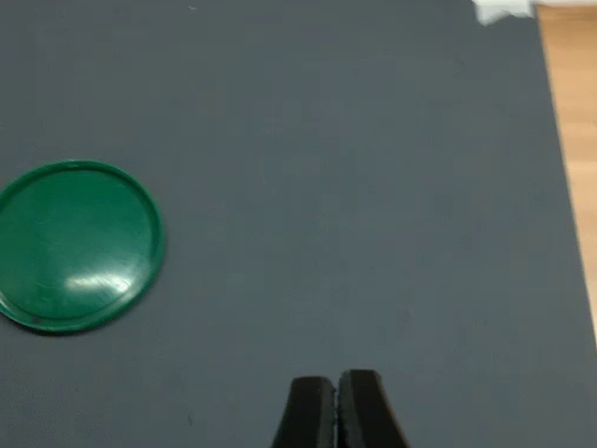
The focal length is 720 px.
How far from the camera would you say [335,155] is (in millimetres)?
372

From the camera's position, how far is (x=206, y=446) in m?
0.31

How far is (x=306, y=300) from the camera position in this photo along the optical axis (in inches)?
13.32

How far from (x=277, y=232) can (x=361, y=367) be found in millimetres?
78

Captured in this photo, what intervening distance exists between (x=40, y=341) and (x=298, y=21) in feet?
0.72

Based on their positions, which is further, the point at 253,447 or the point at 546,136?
the point at 546,136

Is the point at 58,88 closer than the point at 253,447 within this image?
No

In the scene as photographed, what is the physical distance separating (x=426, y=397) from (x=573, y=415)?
6.5 centimetres

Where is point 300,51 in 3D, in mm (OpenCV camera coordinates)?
(1, -96, 399)

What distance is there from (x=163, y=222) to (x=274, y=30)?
0.13m

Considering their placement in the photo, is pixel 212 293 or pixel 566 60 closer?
pixel 212 293

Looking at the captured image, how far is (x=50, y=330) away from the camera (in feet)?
1.07

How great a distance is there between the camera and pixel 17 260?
0.34 meters

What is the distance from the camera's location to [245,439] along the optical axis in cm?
31.2

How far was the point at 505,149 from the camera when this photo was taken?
0.37 metres

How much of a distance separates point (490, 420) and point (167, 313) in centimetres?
15.3

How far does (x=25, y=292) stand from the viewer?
1.106ft

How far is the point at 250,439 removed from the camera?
0.31 m

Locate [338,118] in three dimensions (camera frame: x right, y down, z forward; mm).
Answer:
(21, -56, 381)

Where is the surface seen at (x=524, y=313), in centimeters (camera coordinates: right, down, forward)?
(10.5, 4.2, 33.6)

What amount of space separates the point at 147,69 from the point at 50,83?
52 mm
